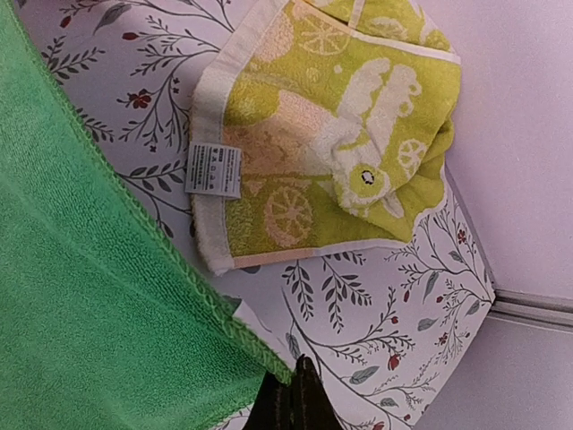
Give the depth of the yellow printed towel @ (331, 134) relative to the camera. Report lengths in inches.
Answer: Its depth is about 7.0 inches.
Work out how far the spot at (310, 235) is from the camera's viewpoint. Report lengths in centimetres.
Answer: The camera is 20.3 centimetres from the spot at (310, 235).
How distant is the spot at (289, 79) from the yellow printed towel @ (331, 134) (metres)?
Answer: I'd say 0.056 metres.
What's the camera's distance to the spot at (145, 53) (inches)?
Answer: Depth: 6.4 inches.
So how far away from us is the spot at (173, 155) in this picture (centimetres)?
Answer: The spot at (173, 155) sits about 17.1 centimetres away.
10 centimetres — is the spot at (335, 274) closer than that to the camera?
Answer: no
